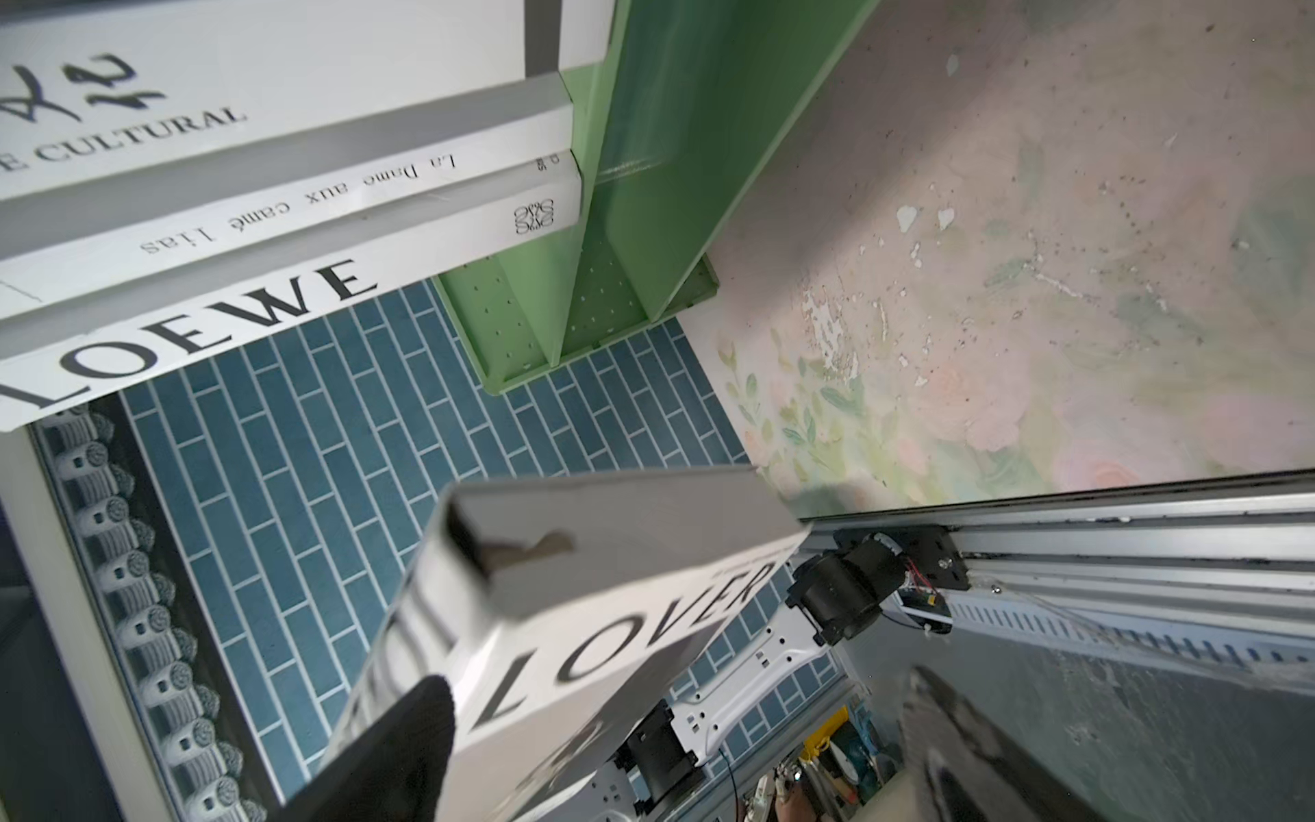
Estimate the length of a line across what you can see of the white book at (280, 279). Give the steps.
Actual span ≈ 4.0 cm
Opposite edges: (267, 242), (297, 323)
Span in pixels = √((297 - 267)² + (323 - 242)²) = 86 px
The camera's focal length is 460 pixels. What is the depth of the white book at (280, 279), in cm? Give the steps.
Distance from the camera = focal length × actual span / span in pixels = 460 × 4.0 / 86 = 21.4 cm
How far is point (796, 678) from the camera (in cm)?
87.8
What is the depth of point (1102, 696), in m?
0.42
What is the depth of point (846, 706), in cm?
86.5
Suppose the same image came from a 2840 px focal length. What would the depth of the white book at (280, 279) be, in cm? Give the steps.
Distance from the camera = focal length × actual span / span in pixels = 2840 × 4.0 / 86 = 132.1 cm
